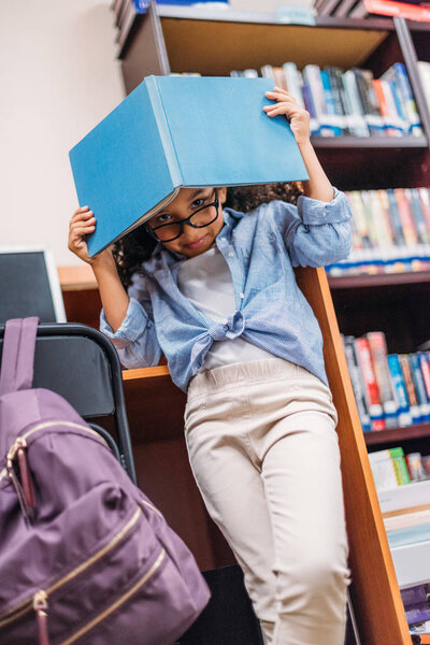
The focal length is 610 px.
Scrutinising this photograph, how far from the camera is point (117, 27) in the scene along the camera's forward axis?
1991 mm

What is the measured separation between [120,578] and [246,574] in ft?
1.16

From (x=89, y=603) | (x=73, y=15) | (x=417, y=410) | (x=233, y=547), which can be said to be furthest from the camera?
(x=73, y=15)

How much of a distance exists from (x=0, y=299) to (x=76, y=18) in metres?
1.23

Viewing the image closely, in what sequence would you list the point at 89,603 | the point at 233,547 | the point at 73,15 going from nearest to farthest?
the point at 89,603, the point at 233,547, the point at 73,15

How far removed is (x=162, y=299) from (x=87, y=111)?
0.98 m

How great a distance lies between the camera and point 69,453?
76cm

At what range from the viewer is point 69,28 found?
1994mm

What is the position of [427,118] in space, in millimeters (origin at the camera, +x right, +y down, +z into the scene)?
(632, -607, 1831)

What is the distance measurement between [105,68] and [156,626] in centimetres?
175

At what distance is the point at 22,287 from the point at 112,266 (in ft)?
0.66

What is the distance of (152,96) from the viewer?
102cm

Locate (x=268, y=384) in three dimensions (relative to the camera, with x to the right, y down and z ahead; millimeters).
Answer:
(93, 108, 1076)

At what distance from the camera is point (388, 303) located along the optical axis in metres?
1.96

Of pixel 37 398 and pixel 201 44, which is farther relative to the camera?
pixel 201 44

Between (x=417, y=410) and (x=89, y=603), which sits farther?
(x=417, y=410)

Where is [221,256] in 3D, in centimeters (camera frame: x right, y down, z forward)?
(1, -13, 124)

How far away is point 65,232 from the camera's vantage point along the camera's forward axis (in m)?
1.82

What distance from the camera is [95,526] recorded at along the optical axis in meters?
0.73

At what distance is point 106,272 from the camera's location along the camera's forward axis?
1.21 m

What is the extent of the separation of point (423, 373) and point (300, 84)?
35.0 inches

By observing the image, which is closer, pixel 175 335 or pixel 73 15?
pixel 175 335

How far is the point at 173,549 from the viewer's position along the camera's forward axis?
80 centimetres
